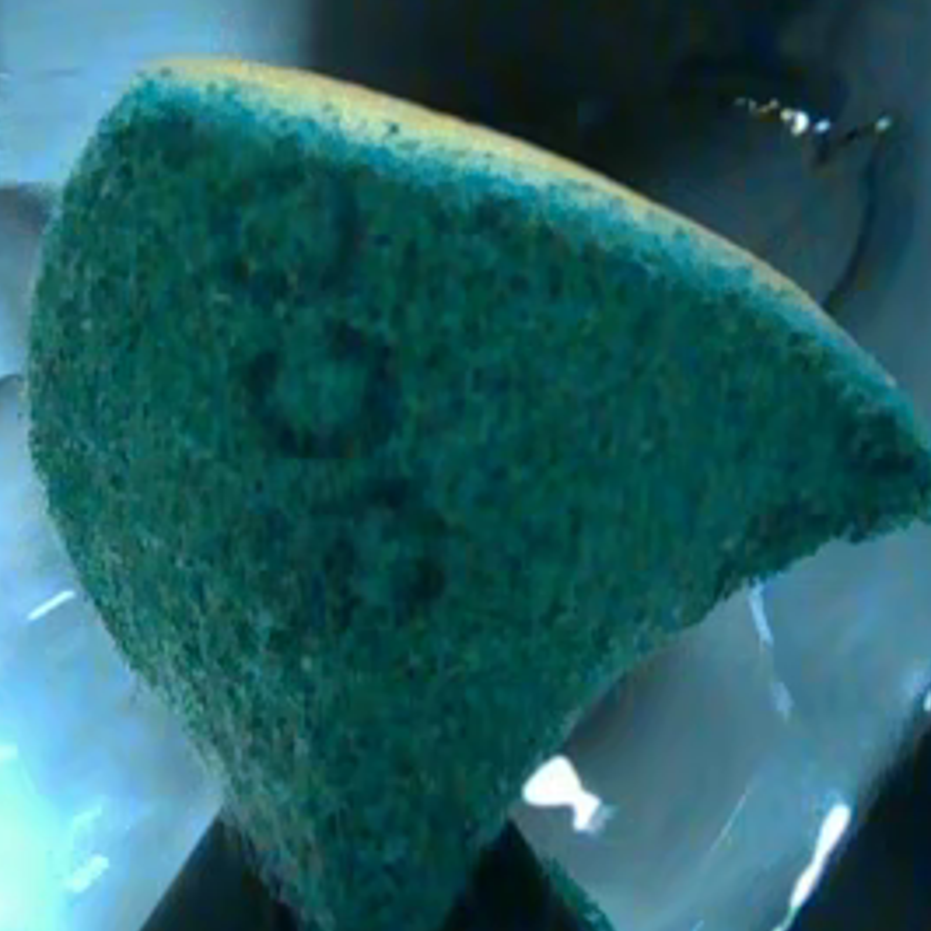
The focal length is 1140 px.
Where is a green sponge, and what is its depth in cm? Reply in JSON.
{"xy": [460, 418], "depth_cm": 6.6}
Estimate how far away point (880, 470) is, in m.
0.067
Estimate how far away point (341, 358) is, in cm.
6.6
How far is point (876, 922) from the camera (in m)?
0.134
